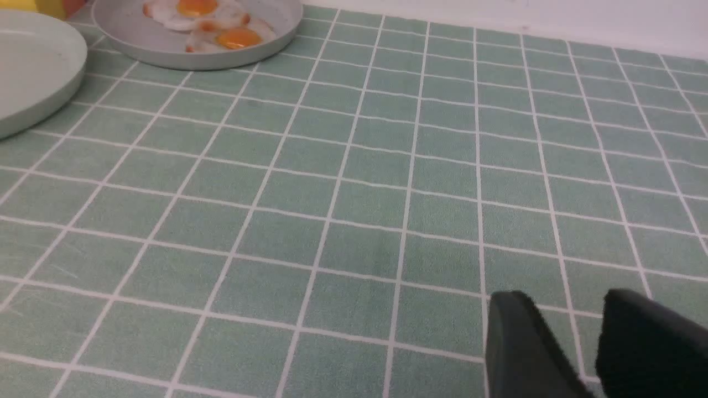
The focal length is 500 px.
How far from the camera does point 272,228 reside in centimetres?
30.5

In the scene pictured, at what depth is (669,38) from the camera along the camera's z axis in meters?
0.531

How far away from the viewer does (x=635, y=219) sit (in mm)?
340

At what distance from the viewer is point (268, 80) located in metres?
0.427

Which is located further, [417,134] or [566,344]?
[417,134]

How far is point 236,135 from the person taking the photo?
370 mm

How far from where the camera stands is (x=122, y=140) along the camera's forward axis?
354mm

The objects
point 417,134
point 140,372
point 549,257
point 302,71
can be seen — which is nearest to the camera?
point 140,372

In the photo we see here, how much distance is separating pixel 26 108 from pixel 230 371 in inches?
9.41

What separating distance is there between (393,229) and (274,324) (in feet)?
0.319

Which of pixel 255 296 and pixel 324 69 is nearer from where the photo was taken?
pixel 255 296

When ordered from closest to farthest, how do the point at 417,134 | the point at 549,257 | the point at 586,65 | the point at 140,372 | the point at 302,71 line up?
the point at 140,372 → the point at 549,257 → the point at 417,134 → the point at 302,71 → the point at 586,65

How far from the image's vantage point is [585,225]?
13.03 inches

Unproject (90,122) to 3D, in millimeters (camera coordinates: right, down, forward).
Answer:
(-198, -62, 365)

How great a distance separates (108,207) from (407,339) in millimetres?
196

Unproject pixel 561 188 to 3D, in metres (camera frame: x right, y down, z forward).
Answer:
(0.139, -0.014, 0.357)

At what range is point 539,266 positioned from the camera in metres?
0.302

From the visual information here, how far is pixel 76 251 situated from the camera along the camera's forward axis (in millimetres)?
280

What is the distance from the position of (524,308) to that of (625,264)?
24.4 centimetres

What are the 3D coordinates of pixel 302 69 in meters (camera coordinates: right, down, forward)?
(-0.055, -0.123, 0.446)

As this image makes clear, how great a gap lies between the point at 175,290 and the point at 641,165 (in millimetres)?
341

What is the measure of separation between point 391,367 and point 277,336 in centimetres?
5.9

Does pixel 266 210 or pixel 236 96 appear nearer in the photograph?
pixel 266 210
